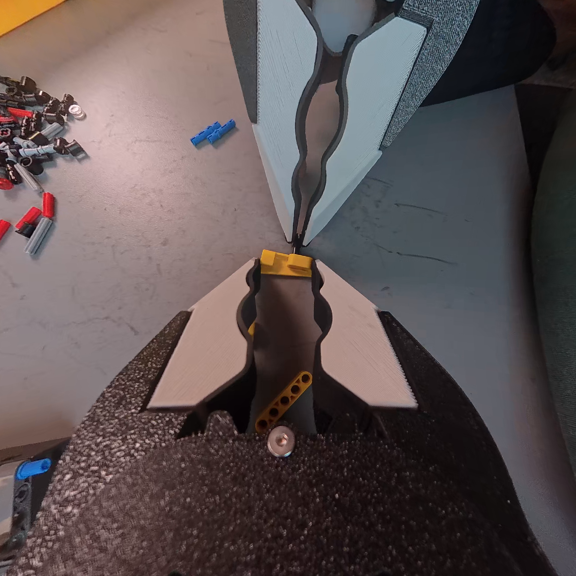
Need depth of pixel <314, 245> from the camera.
160mm

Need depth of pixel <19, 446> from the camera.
119mm

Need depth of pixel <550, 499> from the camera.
133mm

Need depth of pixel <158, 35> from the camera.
192mm

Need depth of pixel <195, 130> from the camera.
175mm

